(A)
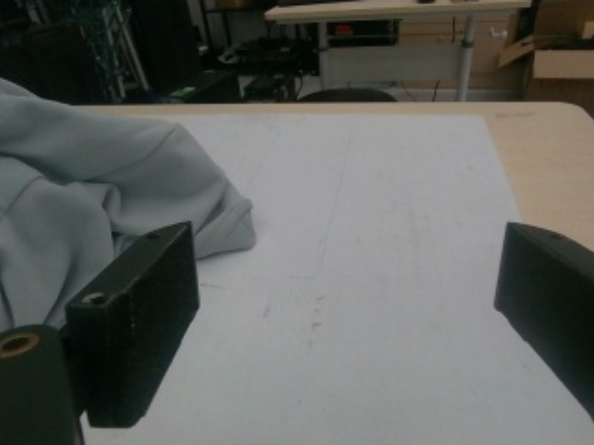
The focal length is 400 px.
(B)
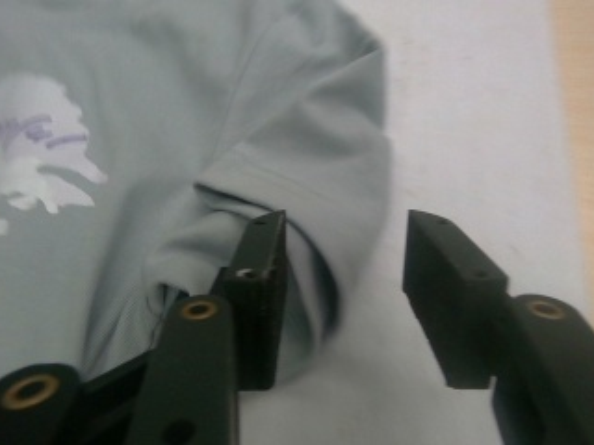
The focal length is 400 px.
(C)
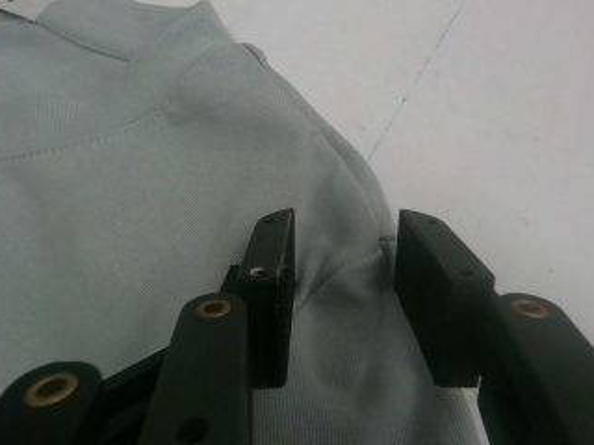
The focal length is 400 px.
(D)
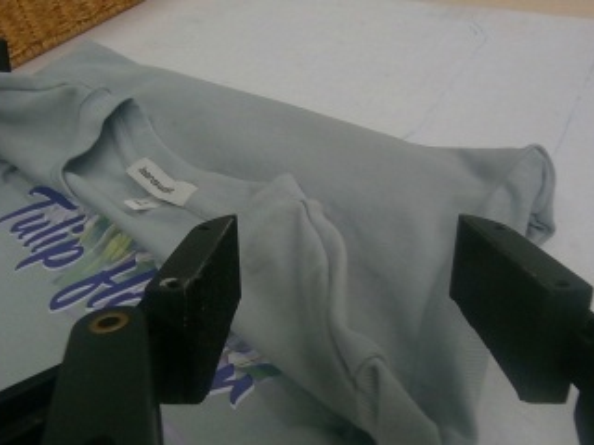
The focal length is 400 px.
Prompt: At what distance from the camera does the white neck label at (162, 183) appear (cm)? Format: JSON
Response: {"result_cm": 22.4}

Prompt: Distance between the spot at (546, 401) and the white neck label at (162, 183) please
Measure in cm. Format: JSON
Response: {"result_cm": 20.1}

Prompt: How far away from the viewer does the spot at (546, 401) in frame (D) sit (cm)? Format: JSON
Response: {"result_cm": 7.2}

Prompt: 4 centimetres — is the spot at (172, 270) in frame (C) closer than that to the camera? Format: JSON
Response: {"result": false}

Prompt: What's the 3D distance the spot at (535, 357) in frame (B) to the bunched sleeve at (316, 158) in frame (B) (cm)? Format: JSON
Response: {"result_cm": 11.4}

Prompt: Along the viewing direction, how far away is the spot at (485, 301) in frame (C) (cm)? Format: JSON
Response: {"result_cm": 6.9}

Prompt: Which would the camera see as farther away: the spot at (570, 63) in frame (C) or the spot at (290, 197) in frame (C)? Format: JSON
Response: {"result": "spot at (570, 63) in frame (C)"}

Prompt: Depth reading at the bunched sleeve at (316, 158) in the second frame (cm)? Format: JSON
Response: {"result_cm": 15.9}

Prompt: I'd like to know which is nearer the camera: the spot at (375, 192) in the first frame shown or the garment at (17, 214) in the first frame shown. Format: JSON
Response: {"result": "garment at (17, 214) in the first frame shown"}

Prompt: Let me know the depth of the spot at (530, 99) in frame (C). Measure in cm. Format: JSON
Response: {"result_cm": 14.2}

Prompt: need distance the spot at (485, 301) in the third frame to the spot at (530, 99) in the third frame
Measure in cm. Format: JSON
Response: {"result_cm": 10.7}

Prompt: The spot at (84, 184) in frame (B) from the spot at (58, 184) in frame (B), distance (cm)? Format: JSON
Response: {"result_cm": 1.1}

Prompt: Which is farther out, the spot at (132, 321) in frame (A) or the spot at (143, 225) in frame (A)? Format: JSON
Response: {"result": "spot at (143, 225) in frame (A)"}

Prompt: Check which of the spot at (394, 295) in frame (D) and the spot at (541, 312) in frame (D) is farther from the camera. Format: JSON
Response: {"result": "spot at (394, 295) in frame (D)"}

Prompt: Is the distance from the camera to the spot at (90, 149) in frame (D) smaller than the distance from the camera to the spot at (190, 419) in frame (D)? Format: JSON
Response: {"result": false}

